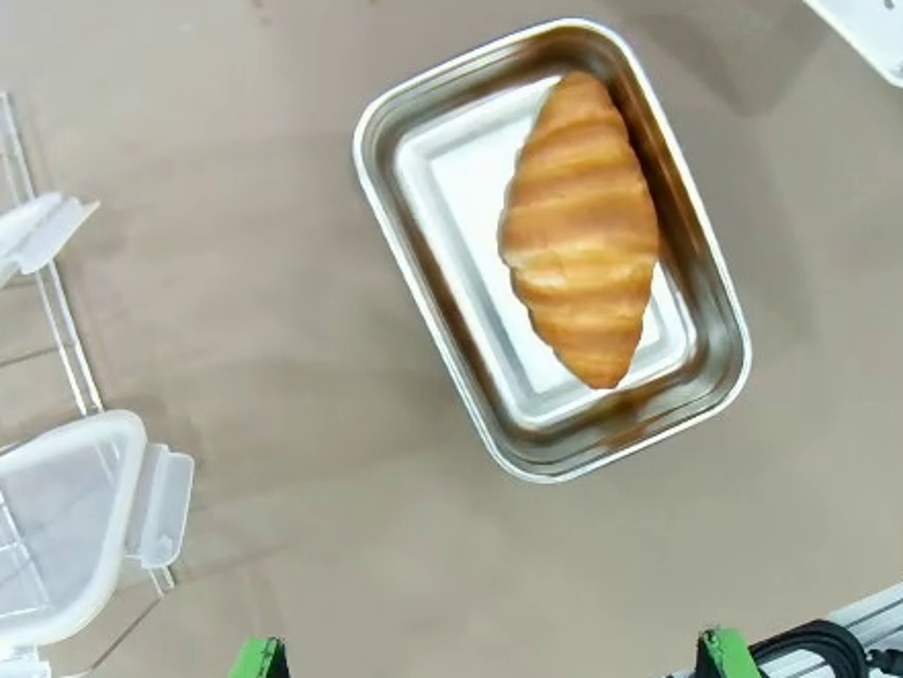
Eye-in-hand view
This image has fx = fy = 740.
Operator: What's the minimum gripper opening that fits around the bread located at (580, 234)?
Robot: 6.9 cm
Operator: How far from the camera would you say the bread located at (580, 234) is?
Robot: 31.1 cm
